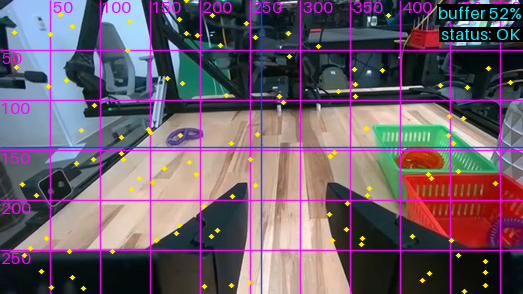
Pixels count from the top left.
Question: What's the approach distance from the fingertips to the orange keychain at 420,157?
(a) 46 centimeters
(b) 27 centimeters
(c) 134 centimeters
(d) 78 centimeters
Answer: b

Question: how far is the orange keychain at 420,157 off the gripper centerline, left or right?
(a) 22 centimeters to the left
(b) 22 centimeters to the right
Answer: b

